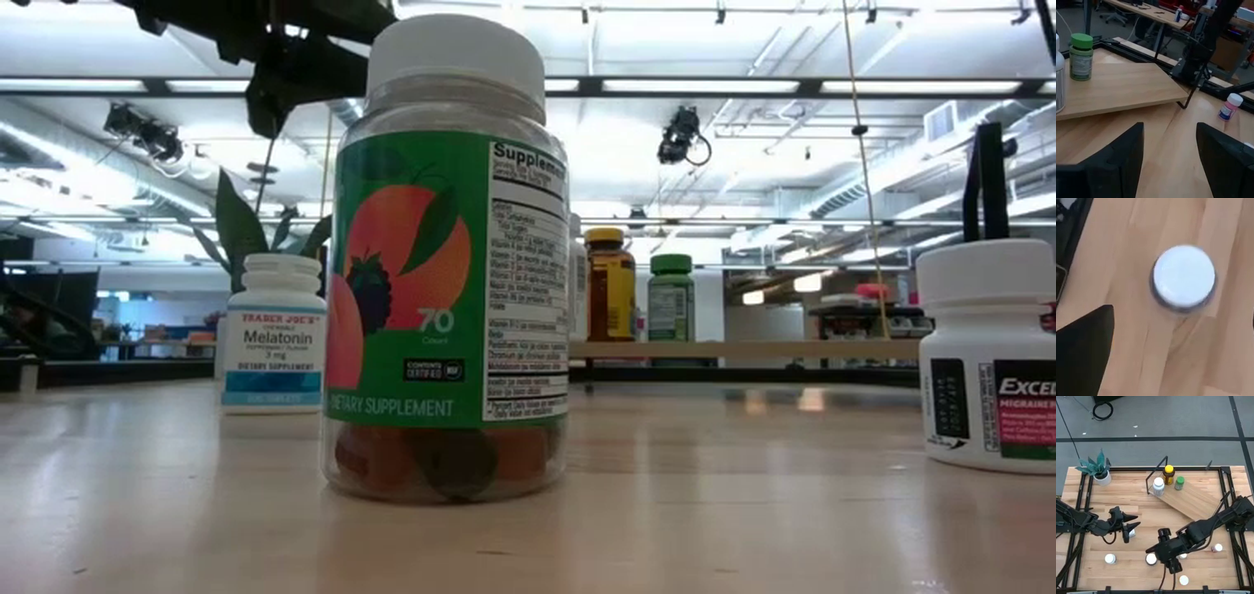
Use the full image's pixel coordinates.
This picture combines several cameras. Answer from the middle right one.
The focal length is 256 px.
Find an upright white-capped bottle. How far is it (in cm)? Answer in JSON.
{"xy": [1183, 277], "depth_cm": 20.4}
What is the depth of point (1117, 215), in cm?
34.0
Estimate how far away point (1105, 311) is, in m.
0.10
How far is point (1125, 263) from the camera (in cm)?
32.7
